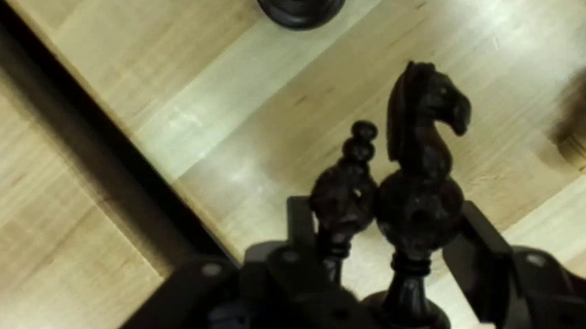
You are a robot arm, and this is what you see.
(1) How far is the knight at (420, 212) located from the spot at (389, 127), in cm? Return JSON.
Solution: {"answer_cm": 3.0}
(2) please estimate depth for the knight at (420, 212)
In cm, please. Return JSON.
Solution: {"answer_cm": 14.7}
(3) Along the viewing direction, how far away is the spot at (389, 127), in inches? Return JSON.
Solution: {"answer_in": 6.3}
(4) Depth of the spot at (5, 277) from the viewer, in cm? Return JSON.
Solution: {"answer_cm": 23.1}
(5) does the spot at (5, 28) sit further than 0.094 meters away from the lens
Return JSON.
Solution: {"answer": true}
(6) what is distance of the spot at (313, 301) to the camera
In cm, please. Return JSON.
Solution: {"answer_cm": 9.8}
